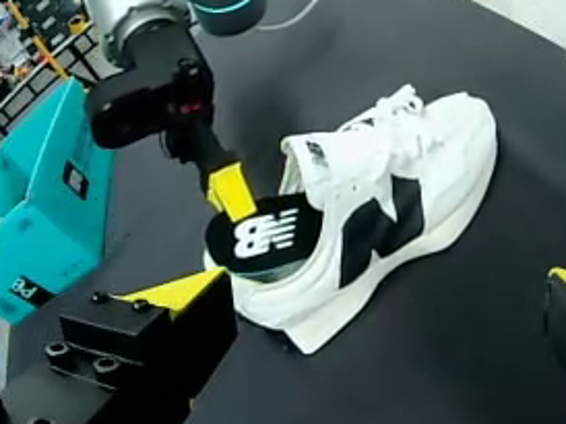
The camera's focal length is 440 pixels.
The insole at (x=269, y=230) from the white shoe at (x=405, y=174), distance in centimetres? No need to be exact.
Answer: Straight line: 12 centimetres.
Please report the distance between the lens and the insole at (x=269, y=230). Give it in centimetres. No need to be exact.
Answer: Maybe 33 centimetres.
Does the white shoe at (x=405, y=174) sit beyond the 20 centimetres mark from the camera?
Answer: yes
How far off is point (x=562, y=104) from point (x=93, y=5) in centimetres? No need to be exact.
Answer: Just about 49 centimetres.
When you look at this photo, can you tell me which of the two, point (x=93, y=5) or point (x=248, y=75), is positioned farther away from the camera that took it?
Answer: Point (x=248, y=75) is the more distant one.
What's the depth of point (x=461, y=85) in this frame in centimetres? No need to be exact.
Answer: Depth: 46 centimetres.
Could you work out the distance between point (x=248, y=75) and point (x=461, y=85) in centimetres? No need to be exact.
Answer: Just about 40 centimetres.
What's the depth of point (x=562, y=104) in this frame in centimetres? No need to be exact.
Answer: It's roughly 37 centimetres from the lens.
